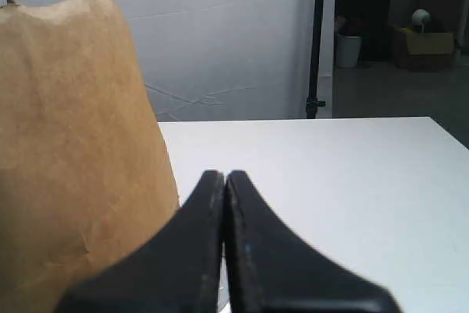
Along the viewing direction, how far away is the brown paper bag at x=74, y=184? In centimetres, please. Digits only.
24.0
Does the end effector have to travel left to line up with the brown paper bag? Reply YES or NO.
YES
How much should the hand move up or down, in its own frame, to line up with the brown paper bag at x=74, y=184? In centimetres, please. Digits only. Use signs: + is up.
-5.4
